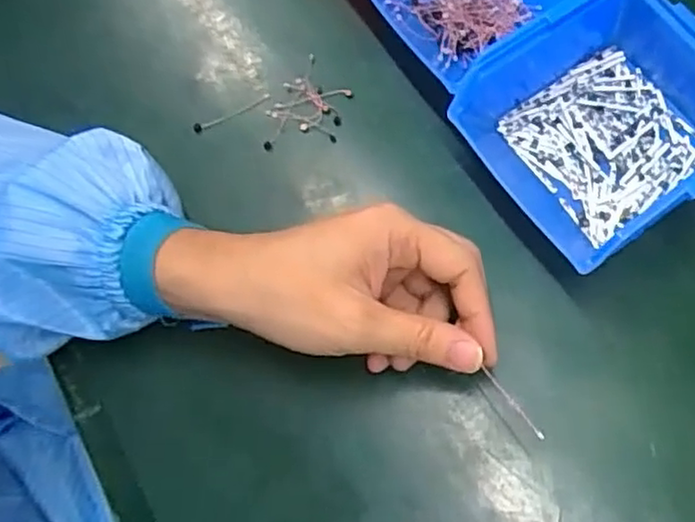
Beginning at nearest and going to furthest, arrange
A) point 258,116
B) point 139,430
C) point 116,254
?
1. point 116,254
2. point 139,430
3. point 258,116

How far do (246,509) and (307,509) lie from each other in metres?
0.030

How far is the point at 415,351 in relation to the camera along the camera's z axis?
31.2 cm

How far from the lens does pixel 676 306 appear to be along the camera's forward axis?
1.135ft

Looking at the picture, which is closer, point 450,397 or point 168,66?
point 450,397

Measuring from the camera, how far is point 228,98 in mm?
437

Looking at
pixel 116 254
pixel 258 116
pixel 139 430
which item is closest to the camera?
pixel 116 254

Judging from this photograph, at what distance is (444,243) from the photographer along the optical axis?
311 mm

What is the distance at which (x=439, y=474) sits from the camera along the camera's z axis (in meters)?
0.345

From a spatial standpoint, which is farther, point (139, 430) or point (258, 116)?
point (258, 116)

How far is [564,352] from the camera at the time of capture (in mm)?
355

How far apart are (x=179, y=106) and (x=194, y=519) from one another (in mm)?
241

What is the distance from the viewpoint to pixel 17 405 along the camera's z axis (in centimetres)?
52.9

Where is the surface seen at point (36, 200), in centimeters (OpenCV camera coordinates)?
(-13.8, -2.9, 33.6)

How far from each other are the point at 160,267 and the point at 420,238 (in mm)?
118

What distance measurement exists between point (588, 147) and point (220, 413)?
253 mm

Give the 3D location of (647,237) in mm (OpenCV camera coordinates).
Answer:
(171, -13, 358)

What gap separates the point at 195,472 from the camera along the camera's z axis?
0.365 m

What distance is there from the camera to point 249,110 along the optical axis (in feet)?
1.412

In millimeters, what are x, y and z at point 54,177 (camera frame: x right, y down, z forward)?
(-133, -40, 341)

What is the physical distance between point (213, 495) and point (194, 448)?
2.6 cm

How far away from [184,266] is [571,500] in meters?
0.217
